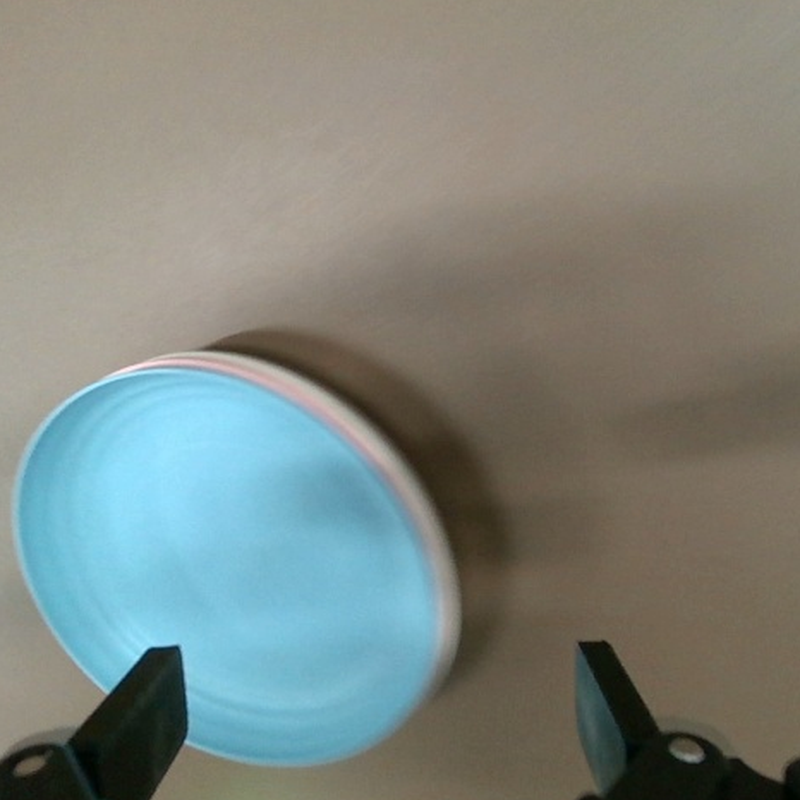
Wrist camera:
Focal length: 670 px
The width of the blue plate seen at (210, 509) is 193 millimetres.
